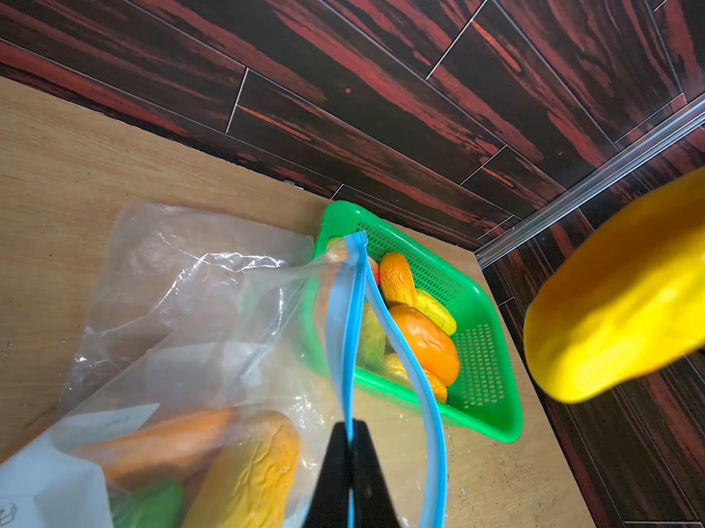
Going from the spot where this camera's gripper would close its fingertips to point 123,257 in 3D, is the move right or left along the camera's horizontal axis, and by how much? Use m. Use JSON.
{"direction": "left", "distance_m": 0.255}

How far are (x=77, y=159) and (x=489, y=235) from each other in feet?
2.825

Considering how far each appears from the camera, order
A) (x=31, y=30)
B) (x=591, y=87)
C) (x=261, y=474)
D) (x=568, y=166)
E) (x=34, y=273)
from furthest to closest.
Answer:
1. (x=568, y=166)
2. (x=591, y=87)
3. (x=31, y=30)
4. (x=34, y=273)
5. (x=261, y=474)

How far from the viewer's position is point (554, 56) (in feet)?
1.484

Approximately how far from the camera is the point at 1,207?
283 mm

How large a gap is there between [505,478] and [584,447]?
0.265 m

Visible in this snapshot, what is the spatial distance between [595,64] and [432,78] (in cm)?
26.3

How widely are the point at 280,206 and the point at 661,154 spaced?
30.26 inches

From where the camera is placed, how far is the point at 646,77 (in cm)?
51.2

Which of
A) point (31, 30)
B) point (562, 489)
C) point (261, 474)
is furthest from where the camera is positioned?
point (562, 489)

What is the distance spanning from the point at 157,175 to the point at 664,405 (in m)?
0.920

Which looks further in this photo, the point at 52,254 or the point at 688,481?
the point at 688,481

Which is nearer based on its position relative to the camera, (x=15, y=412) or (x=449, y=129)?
(x=15, y=412)

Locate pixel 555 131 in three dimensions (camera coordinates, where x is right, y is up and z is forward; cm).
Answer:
(38.0, 23.3, 57.0)

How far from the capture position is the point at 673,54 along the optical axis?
0.488 m

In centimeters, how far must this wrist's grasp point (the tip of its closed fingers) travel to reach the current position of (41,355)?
30.9

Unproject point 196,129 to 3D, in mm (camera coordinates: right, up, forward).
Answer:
(-237, 190, 443)

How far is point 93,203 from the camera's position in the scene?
33.6 cm

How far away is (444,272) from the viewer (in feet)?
1.814

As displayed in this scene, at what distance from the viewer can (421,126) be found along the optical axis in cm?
51.0

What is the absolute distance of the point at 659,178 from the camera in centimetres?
61.7

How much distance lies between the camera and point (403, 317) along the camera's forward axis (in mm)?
441

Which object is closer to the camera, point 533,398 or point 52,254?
point 52,254

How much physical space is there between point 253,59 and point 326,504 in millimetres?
450

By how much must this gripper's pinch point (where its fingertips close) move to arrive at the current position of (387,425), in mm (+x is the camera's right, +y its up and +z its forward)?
(52, -162, 321)

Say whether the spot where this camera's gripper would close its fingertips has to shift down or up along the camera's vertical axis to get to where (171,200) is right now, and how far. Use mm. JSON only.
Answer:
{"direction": "up", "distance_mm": 133}

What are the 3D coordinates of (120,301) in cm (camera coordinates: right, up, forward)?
(-24.3, -3.7, 30.1)
